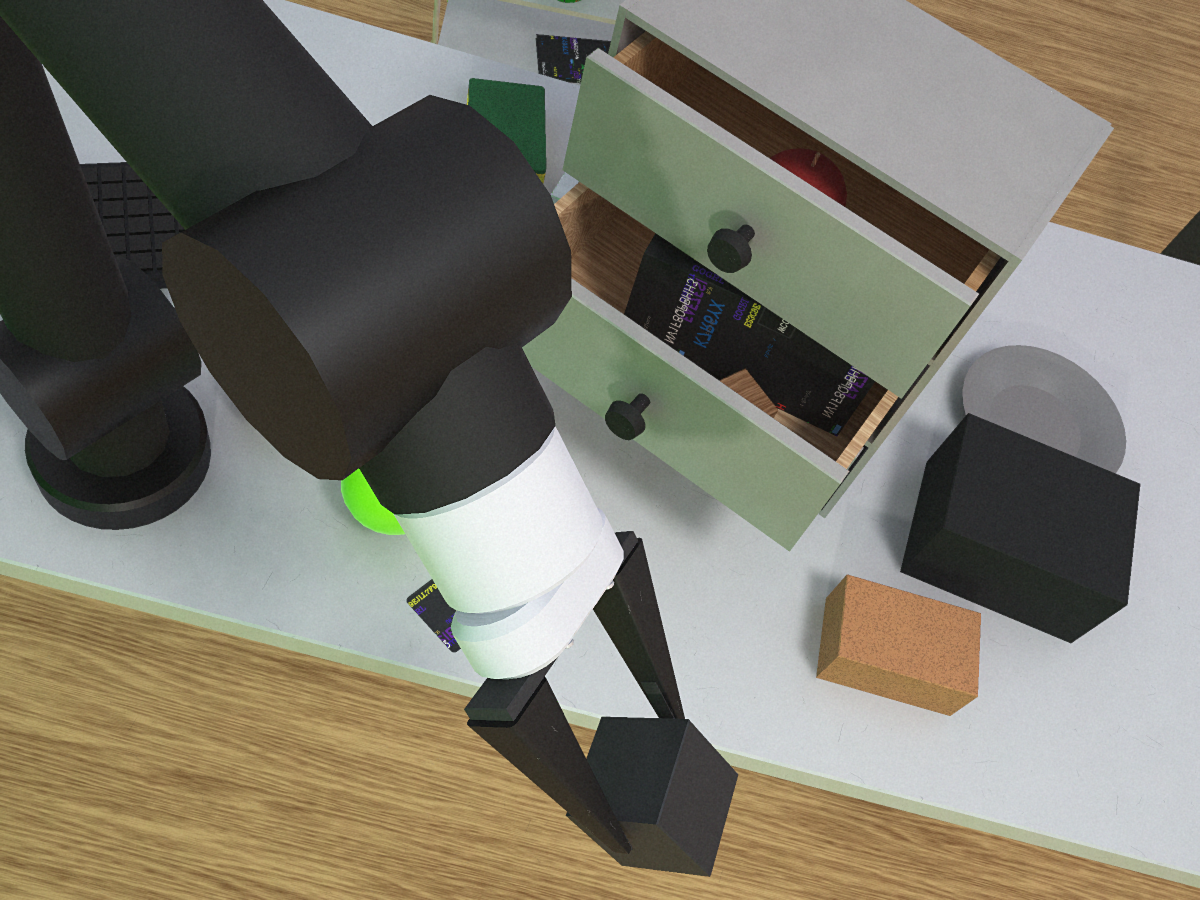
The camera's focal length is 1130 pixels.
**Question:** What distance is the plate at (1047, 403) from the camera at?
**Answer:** 101.1 cm

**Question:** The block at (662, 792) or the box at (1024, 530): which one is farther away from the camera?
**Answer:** the box

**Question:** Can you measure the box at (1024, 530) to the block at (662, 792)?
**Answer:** 50.0 cm

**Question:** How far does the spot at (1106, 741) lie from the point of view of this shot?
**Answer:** 85.3 cm

